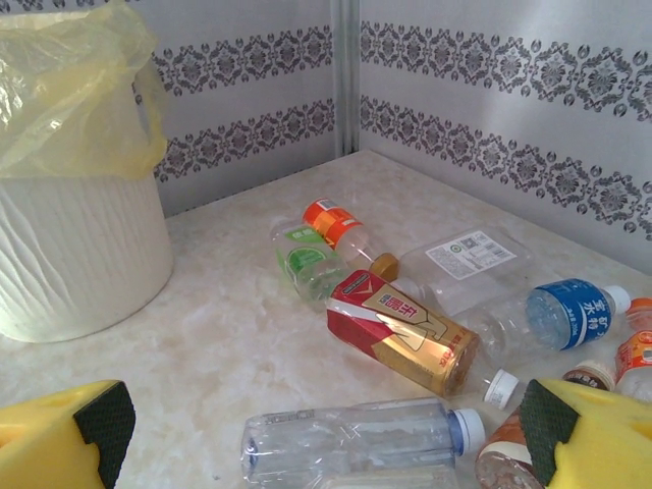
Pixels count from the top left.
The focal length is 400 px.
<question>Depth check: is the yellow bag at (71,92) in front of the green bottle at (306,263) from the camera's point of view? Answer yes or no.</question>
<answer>yes</answer>
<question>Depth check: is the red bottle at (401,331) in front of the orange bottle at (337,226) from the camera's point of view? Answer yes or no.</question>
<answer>yes</answer>
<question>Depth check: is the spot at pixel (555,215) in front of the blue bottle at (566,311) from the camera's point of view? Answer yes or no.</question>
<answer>no</answer>
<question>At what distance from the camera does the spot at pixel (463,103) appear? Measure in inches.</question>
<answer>24.8</answer>
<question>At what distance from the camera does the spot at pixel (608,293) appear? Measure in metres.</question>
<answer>0.400</answer>
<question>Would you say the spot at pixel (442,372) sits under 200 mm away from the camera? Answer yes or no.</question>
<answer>no</answer>
